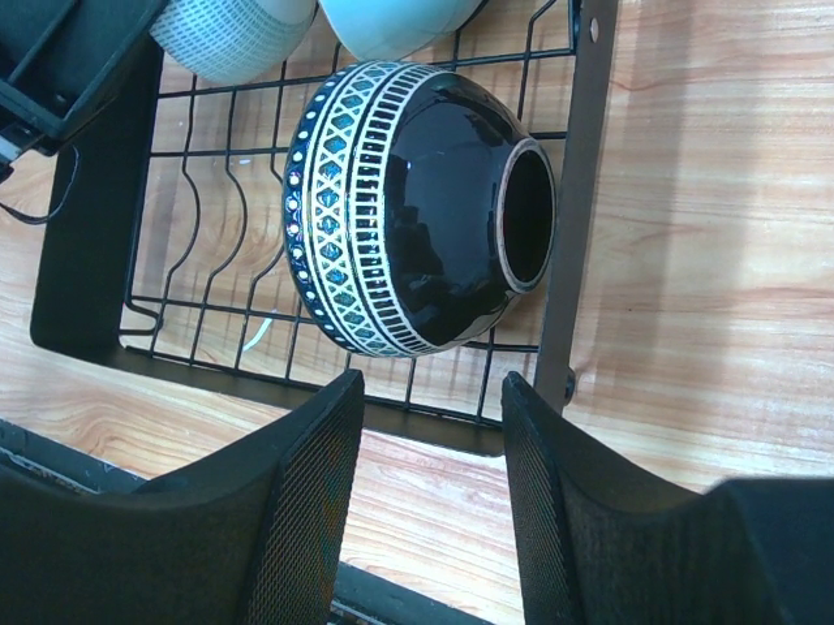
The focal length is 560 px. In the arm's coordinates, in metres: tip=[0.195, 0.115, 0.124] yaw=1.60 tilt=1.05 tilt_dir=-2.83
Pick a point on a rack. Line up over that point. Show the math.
Rack: pixel (168, 305)
Going straight down, the gripper lands at: (551, 380)
Offset right in the image ≈ -0.255 m
Offset up in the image ≈ 0.045 m
Image right, in the arm's axes = (cos(yaw), sin(yaw)) = (cos(1.60), sin(1.60)) = (-0.029, 1.000)
Image up, in the arm's axes = (-sin(yaw), cos(yaw)) = (-1.000, -0.029)
Move = offset right × image right + offset up × image up = -0.255 × (-0.029, 1.000) + 0.045 × (-1.000, -0.029) = (-0.038, -0.256) m
Target = tip + move = (0.195, 0.115) + (-0.038, -0.256) = (0.157, -0.141) m
Distance to move = √((-0.038)² + (-0.256)²) = 0.259 m
Lined up before moving (within 0.02 m)? 0.259 ≥ 0.02, so no
